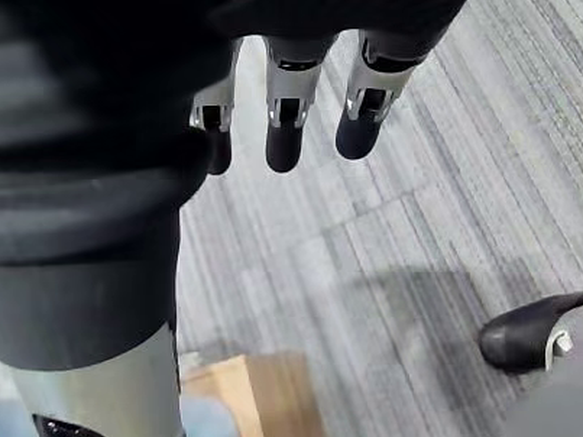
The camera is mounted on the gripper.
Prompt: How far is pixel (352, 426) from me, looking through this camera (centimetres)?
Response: approx. 58.2 centimetres

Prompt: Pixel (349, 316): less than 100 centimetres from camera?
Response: yep

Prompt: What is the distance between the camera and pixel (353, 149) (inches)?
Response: approx. 7.4 inches

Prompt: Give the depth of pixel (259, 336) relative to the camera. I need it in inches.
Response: approx. 25.9 inches

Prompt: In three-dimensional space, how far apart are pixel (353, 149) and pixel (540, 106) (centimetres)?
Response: approx. 51.9 centimetres

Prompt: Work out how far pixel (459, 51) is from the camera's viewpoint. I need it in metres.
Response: approx. 0.667 metres

